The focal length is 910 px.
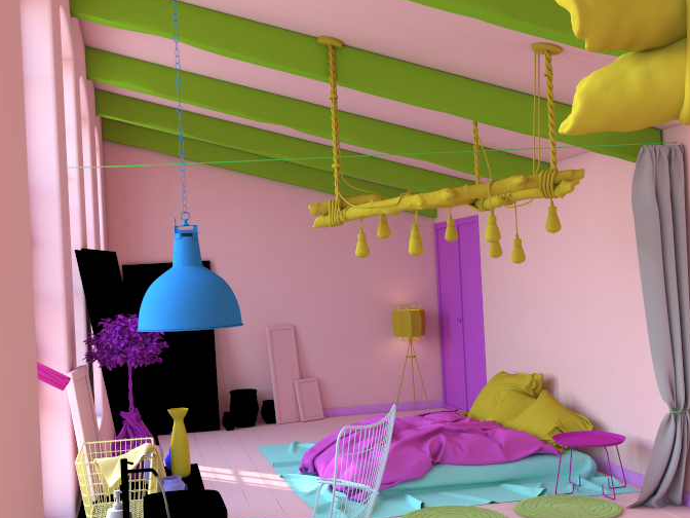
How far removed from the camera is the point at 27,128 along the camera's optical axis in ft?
15.7

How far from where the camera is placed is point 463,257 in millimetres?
11800

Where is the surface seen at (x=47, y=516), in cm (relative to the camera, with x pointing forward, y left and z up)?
(475, 157, -136)

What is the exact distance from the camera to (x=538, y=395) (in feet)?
30.6

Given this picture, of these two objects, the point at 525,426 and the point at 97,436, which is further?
the point at 525,426

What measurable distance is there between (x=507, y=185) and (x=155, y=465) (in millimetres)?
2932

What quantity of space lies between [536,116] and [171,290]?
378 centimetres

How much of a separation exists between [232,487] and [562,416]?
3.12 m

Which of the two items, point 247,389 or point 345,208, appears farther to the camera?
point 247,389

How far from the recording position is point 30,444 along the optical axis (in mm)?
3019

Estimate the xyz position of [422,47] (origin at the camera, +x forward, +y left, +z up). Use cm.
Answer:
(644, -54, 148)

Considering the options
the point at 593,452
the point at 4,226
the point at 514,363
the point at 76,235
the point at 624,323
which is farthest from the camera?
the point at 514,363

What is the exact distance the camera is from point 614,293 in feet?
26.6

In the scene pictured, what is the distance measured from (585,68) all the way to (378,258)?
666 centimetres

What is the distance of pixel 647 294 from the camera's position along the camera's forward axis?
7009mm

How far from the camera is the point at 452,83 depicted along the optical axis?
6900 millimetres

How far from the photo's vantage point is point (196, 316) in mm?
4255

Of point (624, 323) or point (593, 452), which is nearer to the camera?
point (624, 323)

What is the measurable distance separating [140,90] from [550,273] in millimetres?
4432

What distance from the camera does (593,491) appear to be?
25.3ft

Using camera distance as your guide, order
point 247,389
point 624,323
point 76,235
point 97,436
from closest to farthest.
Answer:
point 97,436 < point 76,235 < point 624,323 < point 247,389

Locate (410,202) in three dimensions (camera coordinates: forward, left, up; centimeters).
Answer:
(613, -44, 37)

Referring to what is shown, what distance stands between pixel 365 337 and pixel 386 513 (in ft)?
17.6
